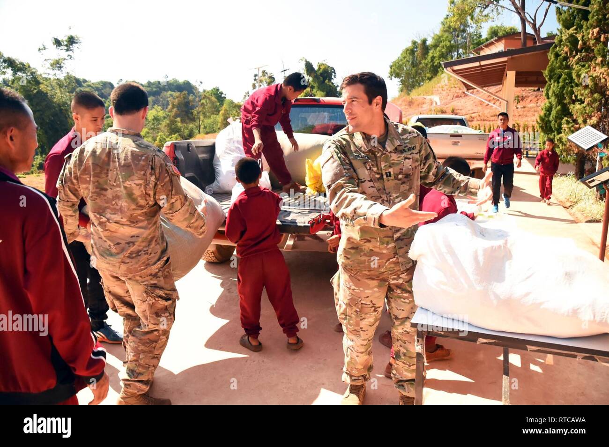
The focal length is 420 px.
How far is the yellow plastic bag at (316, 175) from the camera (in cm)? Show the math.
Edges: (310, 159), (315, 194)
True span ≈ 36.7 cm
Span in the image = √((315 − 310)² + (194 − 159)²) = 35 px
Distance = focal length × true span / span in the image = 420 × 36.7 / 35 = 440.4 cm
